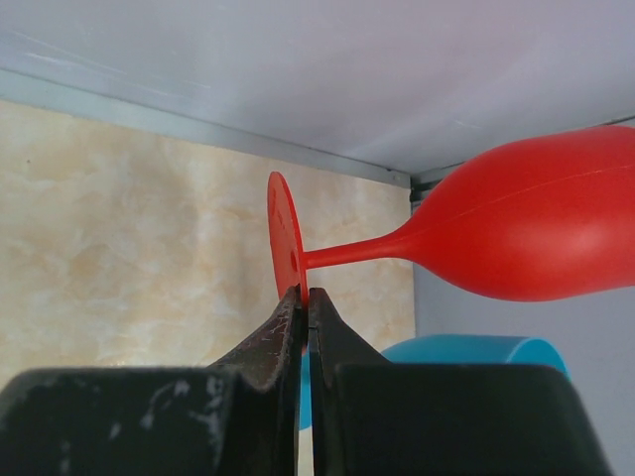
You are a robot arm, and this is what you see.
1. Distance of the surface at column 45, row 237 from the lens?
Roughly 0.194 meters from the viewpoint.
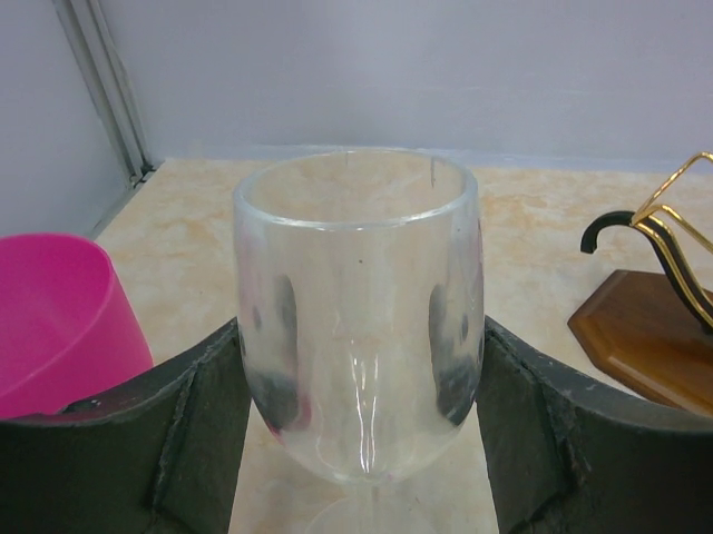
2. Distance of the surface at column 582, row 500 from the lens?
Roughly 0.071 meters from the viewpoint.
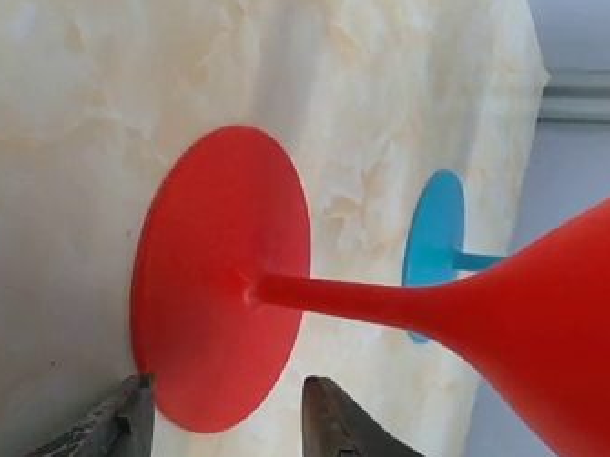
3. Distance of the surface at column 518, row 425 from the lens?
Roughly 0.465 meters from the viewpoint.
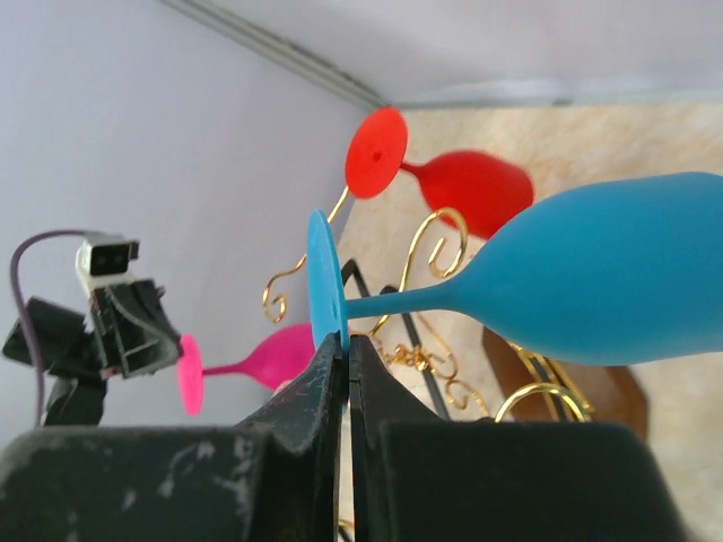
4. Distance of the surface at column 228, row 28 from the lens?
Roughly 0.776 meters from the viewpoint.
